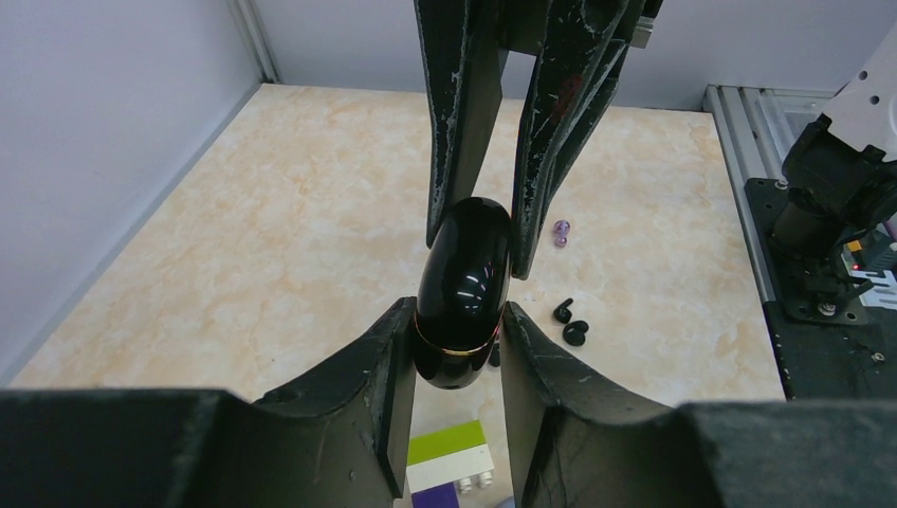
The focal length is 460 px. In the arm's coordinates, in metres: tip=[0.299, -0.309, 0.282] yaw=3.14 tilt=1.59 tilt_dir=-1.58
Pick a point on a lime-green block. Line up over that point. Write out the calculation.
Lime-green block: pixel (459, 438)
Spot straight below the gripper: (455, 313)
Offset right in the image ≈ -0.019 m
Offset up in the image ≈ 0.041 m (measured in the arm's xy plane; from this camera angle, the point appears below the landing spot)
Image right, in the arm's axes = (cos(yaw), sin(yaw)) = (cos(3.14), sin(3.14)) = (-1.000, 0.002)
Image up, in the arm's axes = (-sin(yaw), cos(yaw)) = (-0.002, -1.000)
Move = offset right * image right + offset up * image up = -0.019 * (-1.000, 0.002) + 0.041 * (-0.002, -1.000) = (0.019, -0.041) m
New position = tip + move = (0.299, -0.309) + (0.019, -0.041) = (0.318, -0.350) m
Length of the move = sqrt(0.019^2 + (-0.041)^2) = 0.045 m
Already lined up (within 0.02 m)? 0.045 >= 0.02, so no
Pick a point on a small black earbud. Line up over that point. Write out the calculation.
Small black earbud: pixel (574, 330)
Spot straight below the gripper: (455, 313)
Offset right in the image ≈ 0.088 m
Offset up in the image ≈ 0.146 m (measured in the arm's xy plane; from this camera angle, the point appears below the landing spot)
Image right, in the arm's axes = (cos(yaw), sin(yaw)) = (cos(3.14), sin(3.14)) = (-1.000, 0.002)
Image up, in the arm's axes = (-sin(yaw), cos(yaw)) = (-0.002, -1.000)
Move = offset right * image right + offset up * image up = 0.088 * (-1.000, 0.002) + 0.146 * (-0.002, -1.000) = (-0.088, -0.146) m
New position = tip + move = (0.299, -0.309) + (-0.088, -0.146) = (0.211, -0.455) m
Length of the move = sqrt((-0.088)^2 + (-0.146)^2) = 0.170 m
Already lined up (within 0.02 m)? 0.170 >= 0.02, so no
